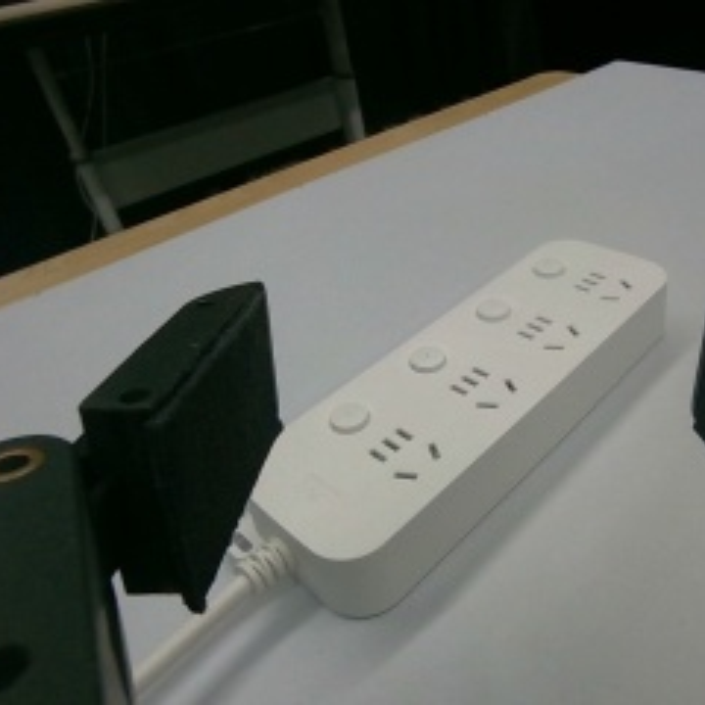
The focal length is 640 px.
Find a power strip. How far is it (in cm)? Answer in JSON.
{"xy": [398, 462], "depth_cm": 22.4}
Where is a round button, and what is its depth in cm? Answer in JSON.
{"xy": [351, 415], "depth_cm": 24.5}
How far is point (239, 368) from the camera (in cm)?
9.2
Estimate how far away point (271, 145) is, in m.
1.931
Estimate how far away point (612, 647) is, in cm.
19.1
